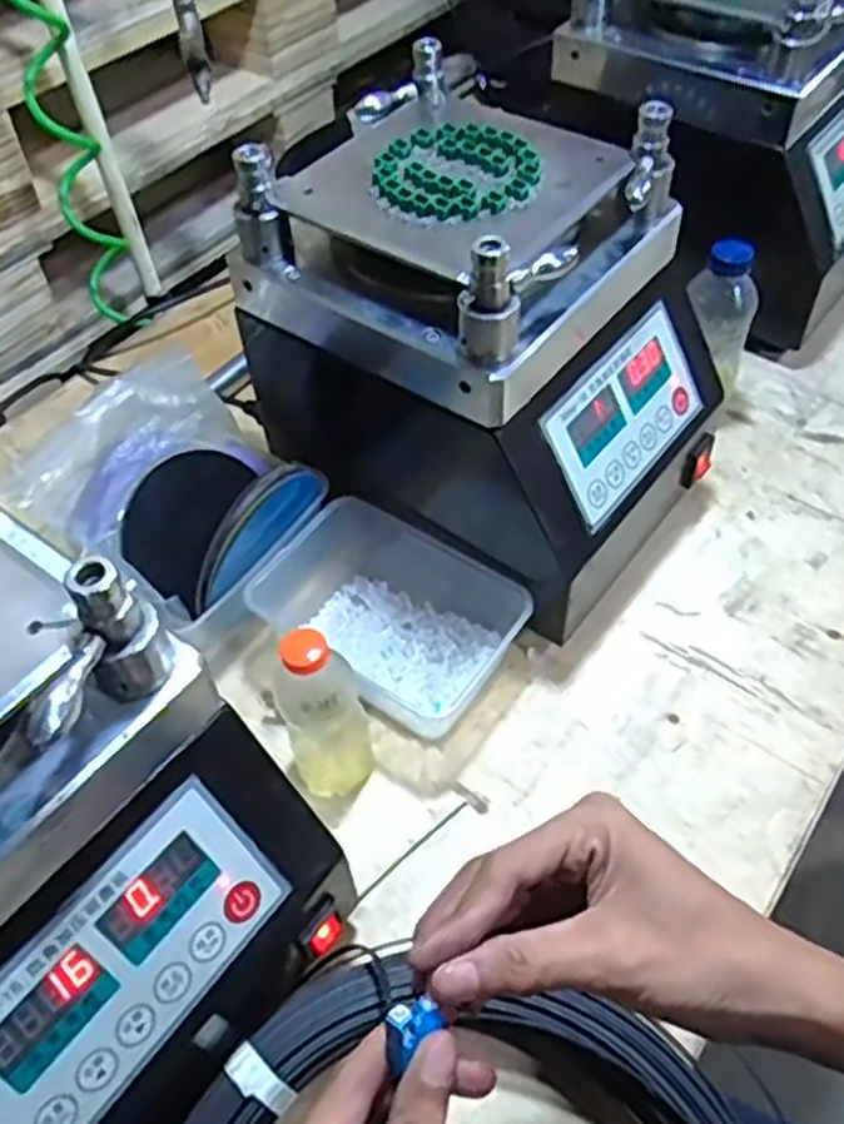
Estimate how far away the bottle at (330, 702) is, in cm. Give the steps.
Opposite edges: (296, 628), (347, 795)
Physical span ≈ 10.8 cm
Span in the image = √((347 - 296)² + (795 - 628)²) = 175 px
Focal length ≈ 910 px
Depth = focal length × physical span / span in the image = 910 × 10.8 / 175 = 56.2 cm
